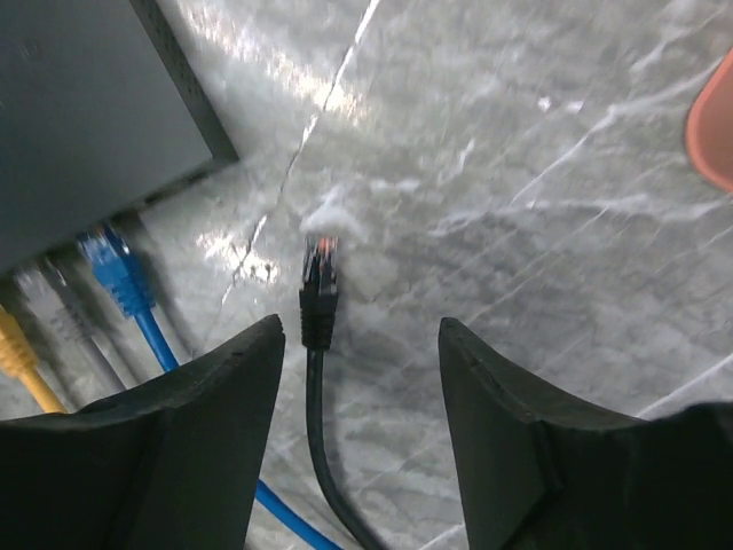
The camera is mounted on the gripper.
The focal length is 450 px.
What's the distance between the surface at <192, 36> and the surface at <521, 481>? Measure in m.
0.17m.
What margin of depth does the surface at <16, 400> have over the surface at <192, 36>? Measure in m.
0.03m.
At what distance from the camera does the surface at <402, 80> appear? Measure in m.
0.16m.
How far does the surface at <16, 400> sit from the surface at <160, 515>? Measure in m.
0.17m.
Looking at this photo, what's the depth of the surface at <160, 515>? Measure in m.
0.07m.
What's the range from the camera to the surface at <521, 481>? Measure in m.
0.07m.
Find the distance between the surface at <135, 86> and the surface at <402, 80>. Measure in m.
0.09m.
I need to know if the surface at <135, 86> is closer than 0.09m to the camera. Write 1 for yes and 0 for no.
0
